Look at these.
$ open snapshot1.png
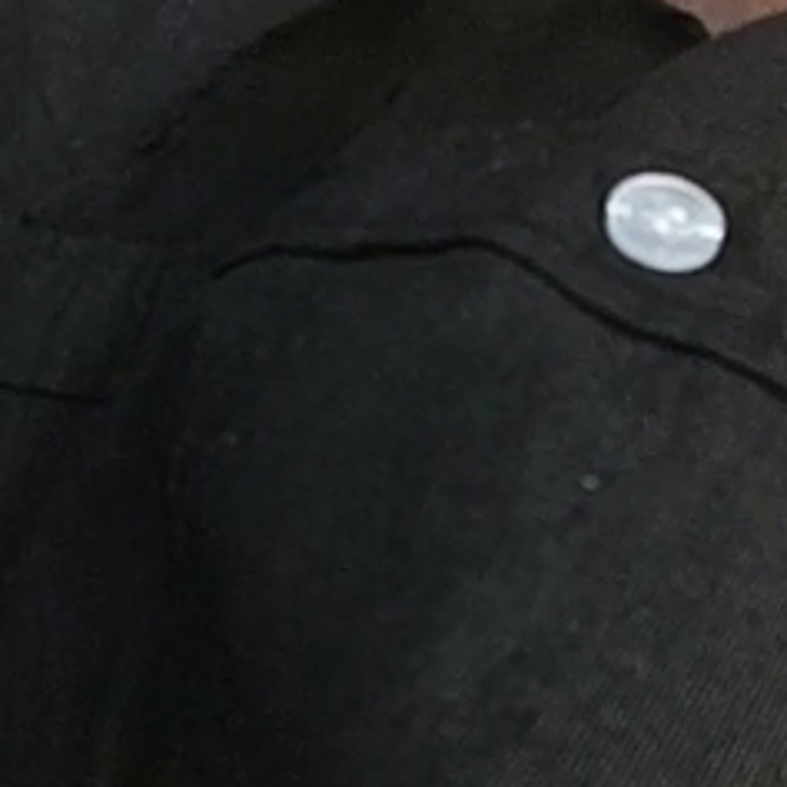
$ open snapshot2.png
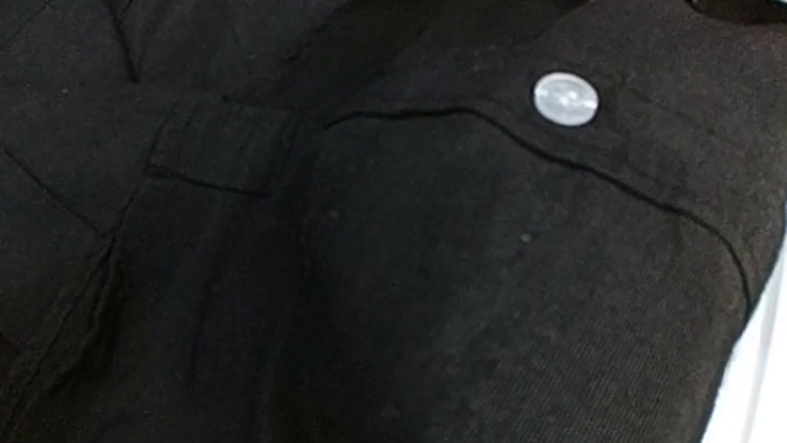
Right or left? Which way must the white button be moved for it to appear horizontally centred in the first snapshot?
left
